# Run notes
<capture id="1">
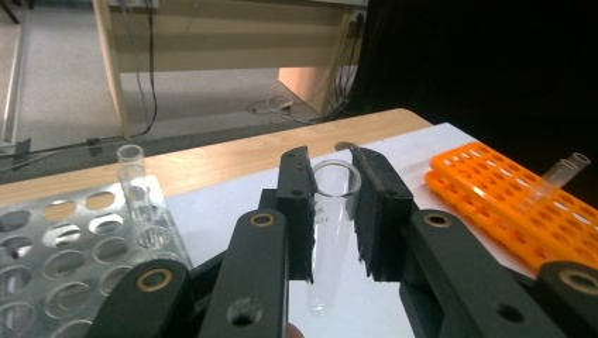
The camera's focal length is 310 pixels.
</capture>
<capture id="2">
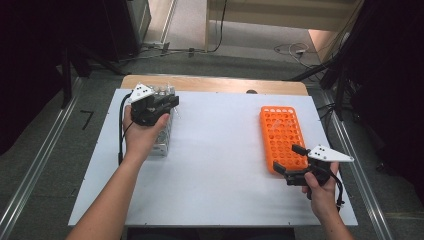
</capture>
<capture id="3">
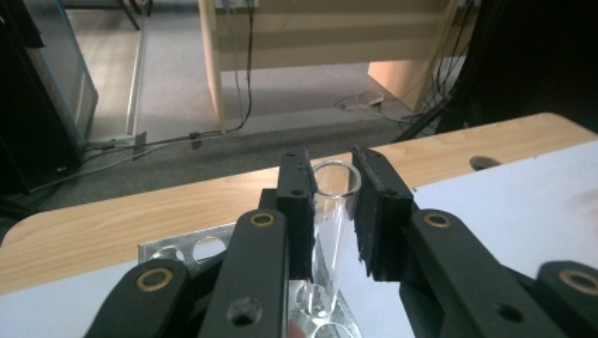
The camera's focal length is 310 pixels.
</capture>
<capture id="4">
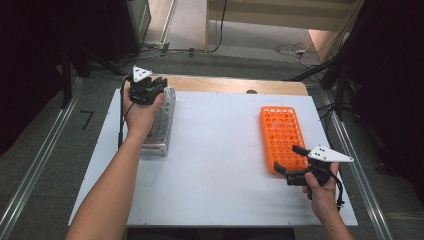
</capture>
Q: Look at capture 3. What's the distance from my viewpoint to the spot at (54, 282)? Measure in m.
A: 0.23 metres
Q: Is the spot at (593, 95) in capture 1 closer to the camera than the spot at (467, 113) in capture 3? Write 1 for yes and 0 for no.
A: 1
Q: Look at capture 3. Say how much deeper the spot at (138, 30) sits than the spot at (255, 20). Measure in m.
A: 1.54 metres
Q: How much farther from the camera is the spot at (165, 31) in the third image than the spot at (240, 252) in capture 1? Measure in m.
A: 2.77 metres
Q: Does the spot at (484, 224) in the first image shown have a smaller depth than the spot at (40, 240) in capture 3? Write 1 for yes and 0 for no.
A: 0
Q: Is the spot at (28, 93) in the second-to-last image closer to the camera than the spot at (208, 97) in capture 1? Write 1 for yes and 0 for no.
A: 1
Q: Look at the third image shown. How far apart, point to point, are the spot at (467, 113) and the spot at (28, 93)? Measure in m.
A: 1.75 metres
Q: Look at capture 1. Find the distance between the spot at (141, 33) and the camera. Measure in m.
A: 1.24 metres
